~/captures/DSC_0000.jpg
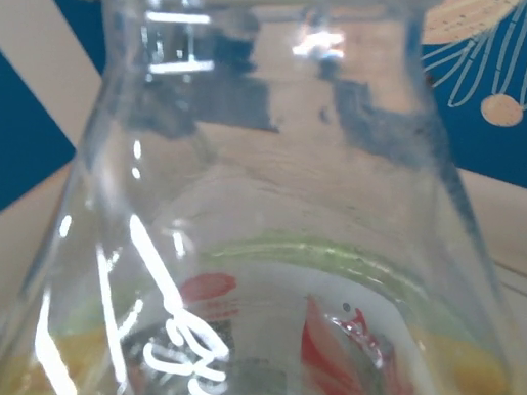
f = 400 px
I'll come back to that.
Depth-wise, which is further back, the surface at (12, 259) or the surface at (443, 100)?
I think the surface at (12, 259).
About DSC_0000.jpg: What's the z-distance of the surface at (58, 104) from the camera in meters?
Its depth is about 0.662 metres.
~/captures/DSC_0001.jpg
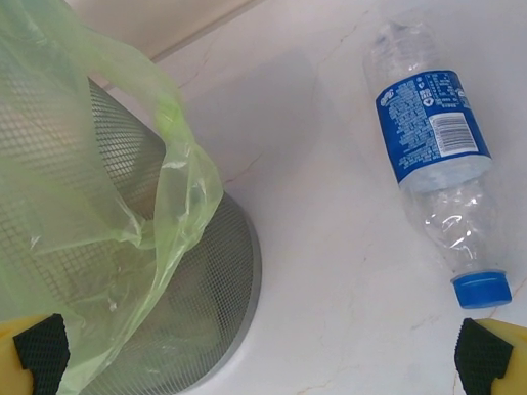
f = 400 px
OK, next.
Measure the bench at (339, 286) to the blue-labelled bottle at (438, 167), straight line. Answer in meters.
It comes to 0.123 metres.
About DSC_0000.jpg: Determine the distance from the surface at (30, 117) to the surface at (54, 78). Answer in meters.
They're about 0.074 metres apart.
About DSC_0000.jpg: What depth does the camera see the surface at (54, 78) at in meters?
Depth: 0.642 metres.
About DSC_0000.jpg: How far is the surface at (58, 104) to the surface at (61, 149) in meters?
Approximately 0.077 metres.
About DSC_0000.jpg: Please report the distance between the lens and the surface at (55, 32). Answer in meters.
About 0.619 metres from the camera.
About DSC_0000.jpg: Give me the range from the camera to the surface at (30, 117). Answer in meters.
Close to 0.639 metres.
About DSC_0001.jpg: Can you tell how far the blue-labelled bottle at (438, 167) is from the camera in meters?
Somewhere near 0.280 metres.
